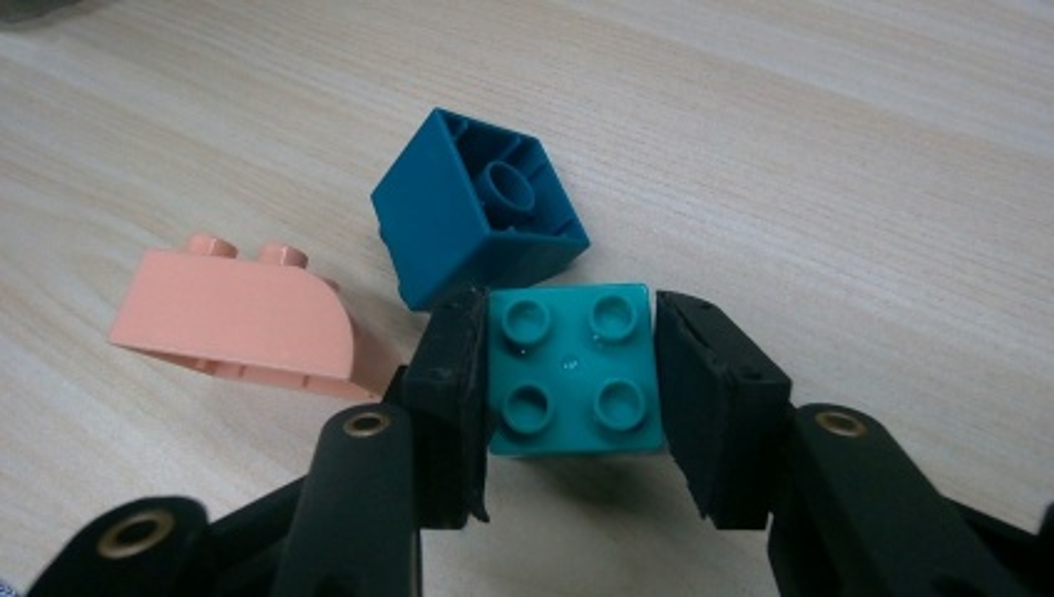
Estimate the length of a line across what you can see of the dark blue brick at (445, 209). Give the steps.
Physical span: about 4.2 cm
Edges: (382, 231), (556, 172)
Span in pixels = sqrt((556 - 382)^2 + (231 - 172)^2) = 184 px
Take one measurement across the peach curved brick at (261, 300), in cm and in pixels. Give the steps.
Physical span: about 2.9 cm
Edges: (248, 379), (272, 245)
Span in pixels = sqrt((272 - 248)^2 + (379 - 245)^2) = 136 px
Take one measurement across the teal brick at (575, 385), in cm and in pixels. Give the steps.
Physical span: about 2.7 cm
Edges: (571, 287), (578, 454)
Span in pixels = sqrt((578 - 571)^2 + (454 - 287)^2) = 167 px
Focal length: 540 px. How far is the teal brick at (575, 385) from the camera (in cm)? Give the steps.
Distance = focal length * physical span / span in pixels = 540 * 2.7 / 167 = 8.7 cm
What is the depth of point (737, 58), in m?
0.145
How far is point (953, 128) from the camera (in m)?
0.133
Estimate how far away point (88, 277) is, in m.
0.138
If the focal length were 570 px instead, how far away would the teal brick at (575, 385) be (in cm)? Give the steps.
Distance = focal length * physical span / span in pixels = 570 * 2.7 / 167 = 9.2 cm
